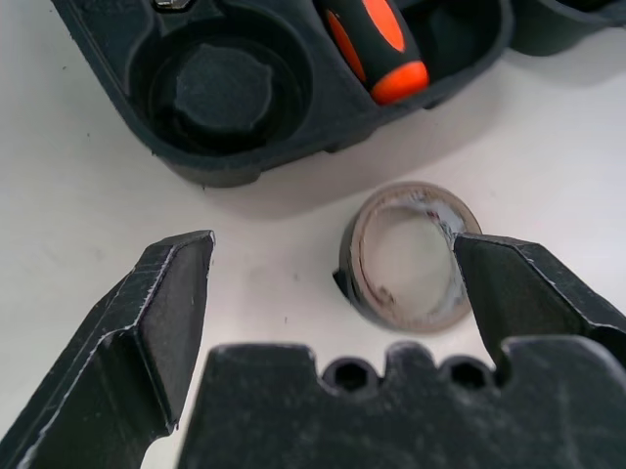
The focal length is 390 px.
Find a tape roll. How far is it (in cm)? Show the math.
Location: (424, 200)
Edges: (397, 330), (417, 182)
Size in the image = √((417 - 397)² + (330 - 182)²) = 149 px
Physical size ≈ 5.3 cm
Distance from the camera = focal length × physical size / size in the image = 390 × 5.3 / 149 = 13.9 cm
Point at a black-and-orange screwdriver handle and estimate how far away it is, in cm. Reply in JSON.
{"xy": [370, 31], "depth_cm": 13.9}
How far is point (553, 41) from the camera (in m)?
0.157
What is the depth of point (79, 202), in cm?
13.3
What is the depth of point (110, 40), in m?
0.124
